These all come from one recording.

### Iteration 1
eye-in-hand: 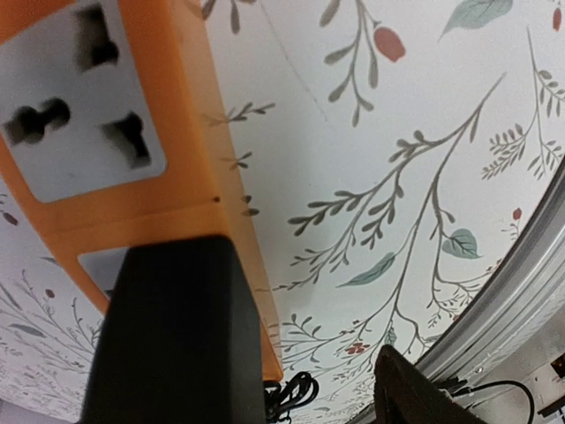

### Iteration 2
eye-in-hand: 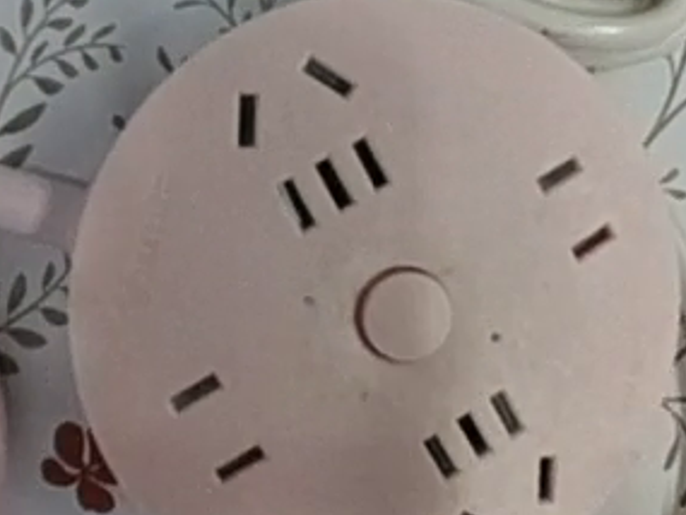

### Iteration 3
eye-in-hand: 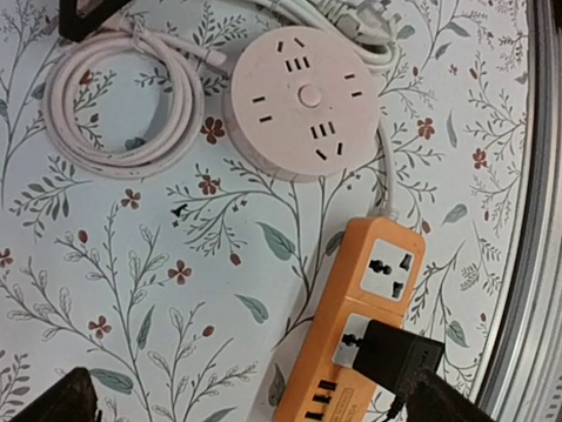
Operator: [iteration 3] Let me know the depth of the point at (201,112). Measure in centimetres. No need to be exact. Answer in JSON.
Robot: {"result_cm": 25}
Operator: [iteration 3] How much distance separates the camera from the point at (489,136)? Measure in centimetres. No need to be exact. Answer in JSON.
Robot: {"result_cm": 32}

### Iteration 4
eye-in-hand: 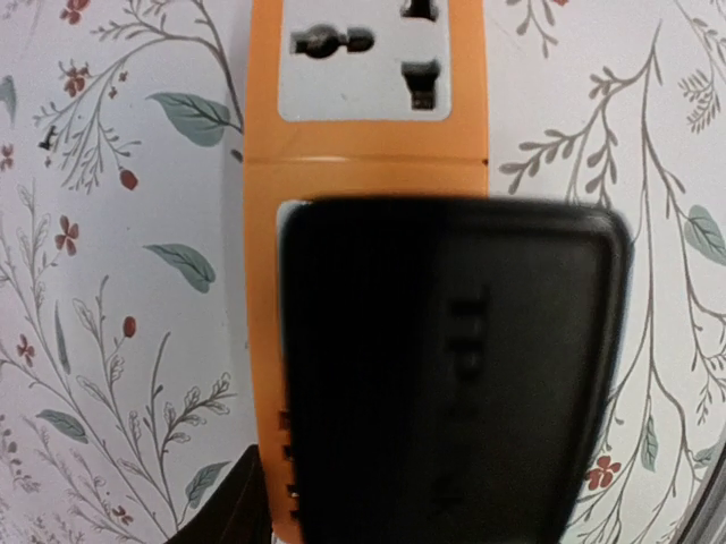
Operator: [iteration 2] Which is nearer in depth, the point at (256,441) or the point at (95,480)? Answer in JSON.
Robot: {"result": "point at (256,441)"}
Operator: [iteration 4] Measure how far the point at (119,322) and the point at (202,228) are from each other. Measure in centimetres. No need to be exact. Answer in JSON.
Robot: {"result_cm": 5}

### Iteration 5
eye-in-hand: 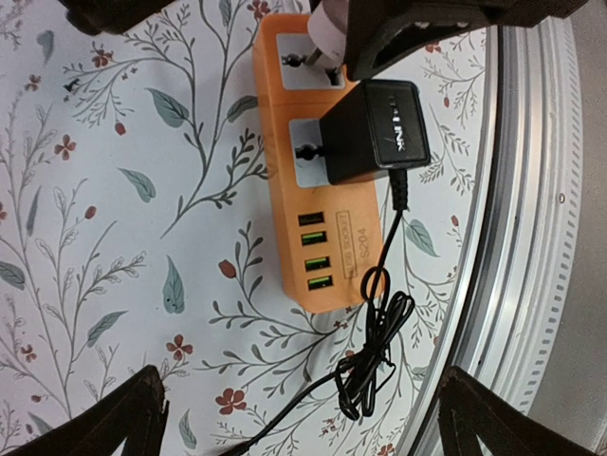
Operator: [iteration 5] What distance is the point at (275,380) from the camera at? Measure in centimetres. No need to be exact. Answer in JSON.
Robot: {"result_cm": 18}
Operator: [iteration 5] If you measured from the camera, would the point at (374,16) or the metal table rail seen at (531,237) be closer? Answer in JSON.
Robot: {"result": "point at (374,16)"}
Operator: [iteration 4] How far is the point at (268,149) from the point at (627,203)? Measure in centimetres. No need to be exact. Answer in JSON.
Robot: {"result_cm": 10}
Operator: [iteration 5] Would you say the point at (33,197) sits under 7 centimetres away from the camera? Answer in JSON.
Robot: {"result": false}
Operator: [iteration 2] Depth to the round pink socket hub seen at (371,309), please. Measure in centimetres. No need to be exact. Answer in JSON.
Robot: {"result_cm": 12}
